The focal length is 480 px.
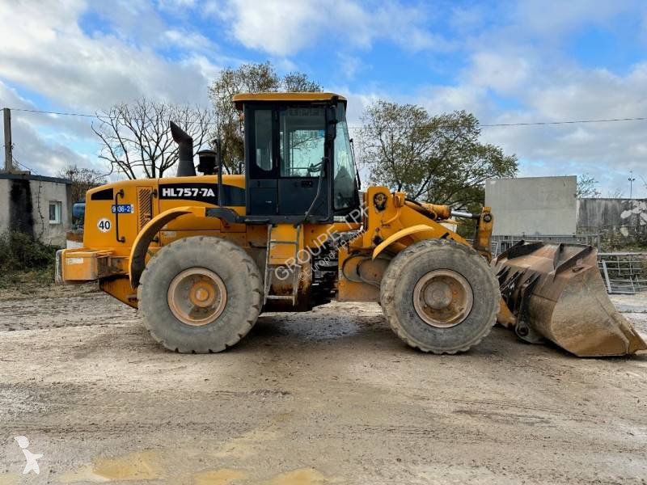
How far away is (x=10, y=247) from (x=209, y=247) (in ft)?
45.4

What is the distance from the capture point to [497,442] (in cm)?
328

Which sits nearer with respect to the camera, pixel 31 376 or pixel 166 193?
pixel 31 376

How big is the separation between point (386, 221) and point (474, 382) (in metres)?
2.12

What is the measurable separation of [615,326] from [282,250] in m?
3.79

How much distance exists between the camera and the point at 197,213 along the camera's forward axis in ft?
18.7

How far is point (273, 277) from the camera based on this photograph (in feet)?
18.8

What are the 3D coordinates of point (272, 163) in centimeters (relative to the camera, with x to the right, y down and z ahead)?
(-62, -95, 575)

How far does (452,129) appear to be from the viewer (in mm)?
25422

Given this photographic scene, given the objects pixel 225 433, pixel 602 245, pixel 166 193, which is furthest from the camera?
pixel 602 245

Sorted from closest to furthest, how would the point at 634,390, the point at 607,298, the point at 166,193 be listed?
the point at 634,390
the point at 607,298
the point at 166,193

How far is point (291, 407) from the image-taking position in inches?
153

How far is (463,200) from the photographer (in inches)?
1013

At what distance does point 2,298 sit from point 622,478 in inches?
496

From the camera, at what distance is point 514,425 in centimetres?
355

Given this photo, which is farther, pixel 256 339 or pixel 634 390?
pixel 256 339

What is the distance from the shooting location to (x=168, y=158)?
28.3m

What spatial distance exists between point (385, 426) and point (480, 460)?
2.40 feet

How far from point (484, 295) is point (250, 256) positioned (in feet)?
8.99

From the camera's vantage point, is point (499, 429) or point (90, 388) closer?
point (499, 429)

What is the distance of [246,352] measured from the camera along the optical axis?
5.59 meters

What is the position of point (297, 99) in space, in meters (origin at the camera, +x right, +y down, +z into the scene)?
(-0.31, -1.69, 5.64)

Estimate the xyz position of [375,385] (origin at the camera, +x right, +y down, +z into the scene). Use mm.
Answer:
(482, 1319, 4410)
